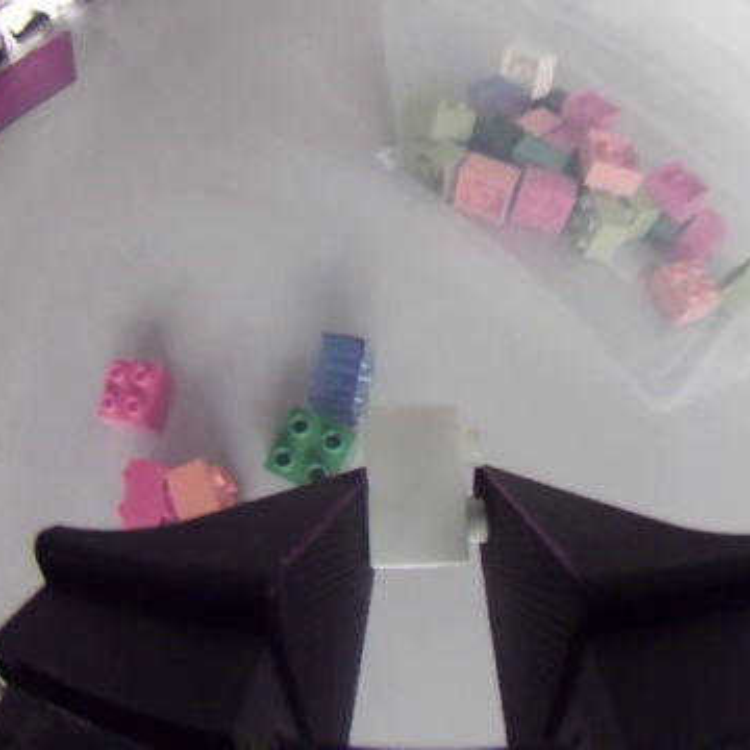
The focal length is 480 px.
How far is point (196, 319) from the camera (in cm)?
23.7
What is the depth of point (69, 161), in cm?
29.0
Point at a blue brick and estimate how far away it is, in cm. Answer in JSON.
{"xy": [344, 371], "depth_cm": 19.9}
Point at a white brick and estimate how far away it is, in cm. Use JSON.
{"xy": [415, 486], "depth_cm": 9.8}
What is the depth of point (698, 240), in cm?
14.5
